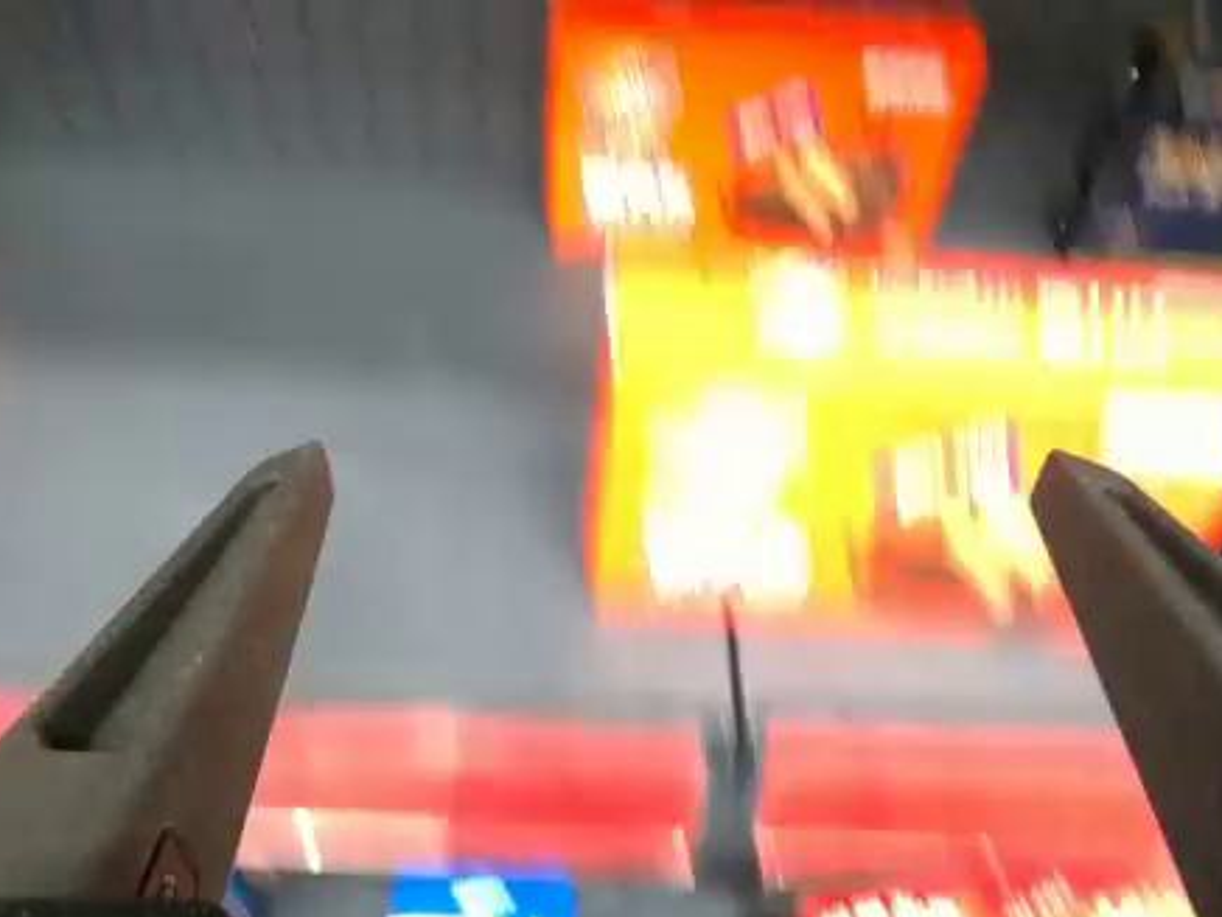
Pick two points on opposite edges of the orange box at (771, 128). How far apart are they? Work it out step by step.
Real size: about 18.0 cm
Endpoints: (547, 128), (968, 128)
Size in pixels = 968 - 547 = 421 px
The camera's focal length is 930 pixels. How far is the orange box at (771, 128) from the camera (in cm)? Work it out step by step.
Distance from the camera = focal length * real size / size in pixels = 930 * 18.0 / 421 = 39.8 cm
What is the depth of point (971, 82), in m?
0.382
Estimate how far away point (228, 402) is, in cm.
33.8
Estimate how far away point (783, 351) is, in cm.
22.8
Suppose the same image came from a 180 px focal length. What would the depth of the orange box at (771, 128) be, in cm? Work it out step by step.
Distance from the camera = focal length * real size / size in pixels = 180 * 18.0 / 421 = 7.7 cm
